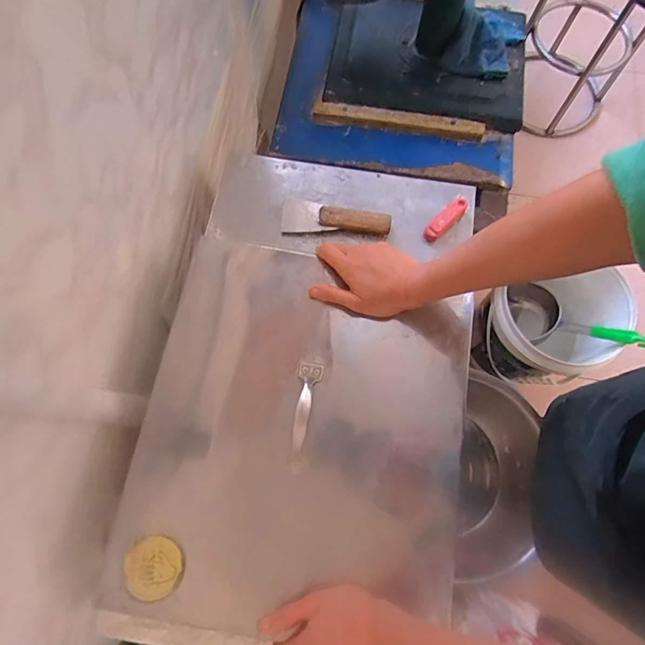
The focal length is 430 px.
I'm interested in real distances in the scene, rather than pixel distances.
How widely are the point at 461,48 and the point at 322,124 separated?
1.004ft

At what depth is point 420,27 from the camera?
2.781ft

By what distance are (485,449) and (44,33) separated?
1108 millimetres

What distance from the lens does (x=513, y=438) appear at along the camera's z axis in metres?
1.056

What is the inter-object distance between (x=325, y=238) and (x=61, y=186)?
0.306 meters

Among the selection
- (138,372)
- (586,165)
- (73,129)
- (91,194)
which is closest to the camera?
(73,129)

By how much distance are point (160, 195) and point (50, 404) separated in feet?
0.907

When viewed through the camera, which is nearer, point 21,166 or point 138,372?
point 21,166

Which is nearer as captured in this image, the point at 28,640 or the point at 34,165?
the point at 34,165

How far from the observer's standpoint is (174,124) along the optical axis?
1.739ft

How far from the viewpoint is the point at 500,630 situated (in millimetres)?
814

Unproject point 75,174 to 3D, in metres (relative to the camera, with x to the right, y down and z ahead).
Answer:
(-0.202, -0.122, 0.353)

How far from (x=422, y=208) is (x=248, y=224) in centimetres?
24.0

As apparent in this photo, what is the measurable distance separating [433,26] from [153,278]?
73.9cm

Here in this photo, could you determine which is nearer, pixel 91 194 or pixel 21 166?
pixel 21 166

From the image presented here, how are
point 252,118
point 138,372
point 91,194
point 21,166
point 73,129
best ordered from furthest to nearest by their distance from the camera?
point 252,118 > point 138,372 > point 91,194 > point 73,129 > point 21,166

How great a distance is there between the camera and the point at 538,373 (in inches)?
42.21

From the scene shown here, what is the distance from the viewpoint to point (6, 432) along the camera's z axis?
316 mm

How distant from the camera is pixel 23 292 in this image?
317 mm

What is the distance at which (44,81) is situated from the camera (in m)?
0.311

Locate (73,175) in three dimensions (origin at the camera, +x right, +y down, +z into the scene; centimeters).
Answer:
(-20.2, -11.9, 35.0)

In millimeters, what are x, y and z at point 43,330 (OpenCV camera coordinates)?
(-221, 6, 341)

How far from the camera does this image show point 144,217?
0.481 meters
